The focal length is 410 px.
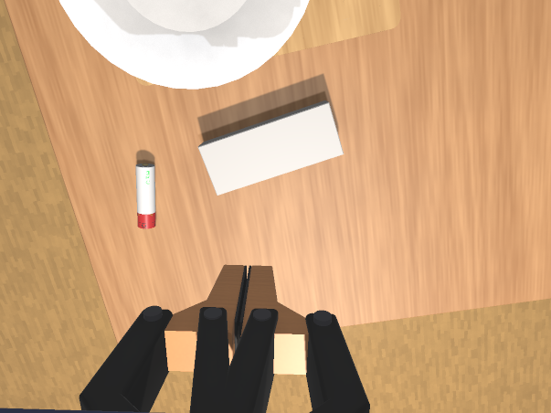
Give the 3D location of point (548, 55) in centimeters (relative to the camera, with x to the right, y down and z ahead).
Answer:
(25.8, -14.3, 38.6)

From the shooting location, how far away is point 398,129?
408 mm

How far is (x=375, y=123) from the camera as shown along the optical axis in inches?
15.99

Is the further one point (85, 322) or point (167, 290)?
point (85, 322)

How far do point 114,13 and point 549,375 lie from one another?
1949 millimetres

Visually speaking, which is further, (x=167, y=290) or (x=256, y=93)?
(x=167, y=290)

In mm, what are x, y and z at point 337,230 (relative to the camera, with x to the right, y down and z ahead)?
(67, 26, 441)

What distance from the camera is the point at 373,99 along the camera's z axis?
39.9 cm

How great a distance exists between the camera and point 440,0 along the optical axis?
37.2 centimetres

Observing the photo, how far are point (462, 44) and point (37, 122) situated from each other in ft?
4.378

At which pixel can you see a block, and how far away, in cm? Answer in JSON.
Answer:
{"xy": [271, 148], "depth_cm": 38.3}

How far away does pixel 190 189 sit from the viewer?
0.427 meters

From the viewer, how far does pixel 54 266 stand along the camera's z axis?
147.8 cm

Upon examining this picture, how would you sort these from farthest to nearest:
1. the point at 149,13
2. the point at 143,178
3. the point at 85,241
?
1. the point at 85,241
2. the point at 143,178
3. the point at 149,13

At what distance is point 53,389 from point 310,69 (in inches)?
70.14

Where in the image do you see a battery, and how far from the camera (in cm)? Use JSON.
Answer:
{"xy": [145, 195], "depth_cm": 41.1}

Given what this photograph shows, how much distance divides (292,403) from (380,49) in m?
1.591

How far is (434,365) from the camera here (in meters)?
1.605

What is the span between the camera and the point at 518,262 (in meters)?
0.452
